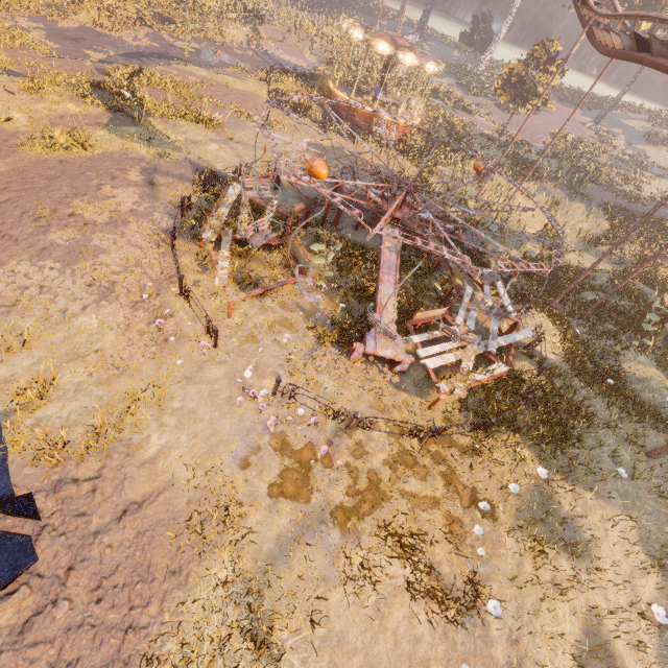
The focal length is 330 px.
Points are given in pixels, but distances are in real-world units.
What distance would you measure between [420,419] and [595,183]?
106 feet

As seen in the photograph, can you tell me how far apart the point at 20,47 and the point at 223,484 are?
24982 millimetres

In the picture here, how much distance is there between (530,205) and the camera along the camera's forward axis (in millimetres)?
25359

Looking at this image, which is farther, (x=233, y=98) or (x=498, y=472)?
(x=233, y=98)

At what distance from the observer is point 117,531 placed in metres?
5.73

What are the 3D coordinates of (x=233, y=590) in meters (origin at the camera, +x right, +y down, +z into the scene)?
(-1.72, 4.38, 5.71)

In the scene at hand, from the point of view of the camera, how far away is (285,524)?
647cm

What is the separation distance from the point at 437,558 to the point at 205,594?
4.59 metres

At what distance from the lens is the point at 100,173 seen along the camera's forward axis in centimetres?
1177

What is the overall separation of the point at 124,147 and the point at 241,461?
1384cm

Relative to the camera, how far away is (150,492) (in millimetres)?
6164

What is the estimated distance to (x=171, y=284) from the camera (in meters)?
9.37

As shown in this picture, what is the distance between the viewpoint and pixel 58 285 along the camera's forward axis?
8398 millimetres

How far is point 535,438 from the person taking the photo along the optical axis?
9.44m

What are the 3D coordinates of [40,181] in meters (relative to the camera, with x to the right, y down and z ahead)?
(-9.70, -5.05, 11.02)

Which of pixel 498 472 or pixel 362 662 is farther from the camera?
pixel 498 472

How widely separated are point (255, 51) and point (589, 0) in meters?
28.7

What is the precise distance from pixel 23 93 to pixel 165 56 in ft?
45.9

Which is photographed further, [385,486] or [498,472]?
[498,472]

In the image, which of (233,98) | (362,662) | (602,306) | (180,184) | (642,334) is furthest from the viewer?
(233,98)

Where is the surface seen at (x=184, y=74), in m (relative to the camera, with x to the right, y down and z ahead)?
(-9.47, -16.40, 21.12)

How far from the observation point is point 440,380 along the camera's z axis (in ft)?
33.3

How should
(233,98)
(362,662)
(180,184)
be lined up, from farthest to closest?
(233,98) → (180,184) → (362,662)
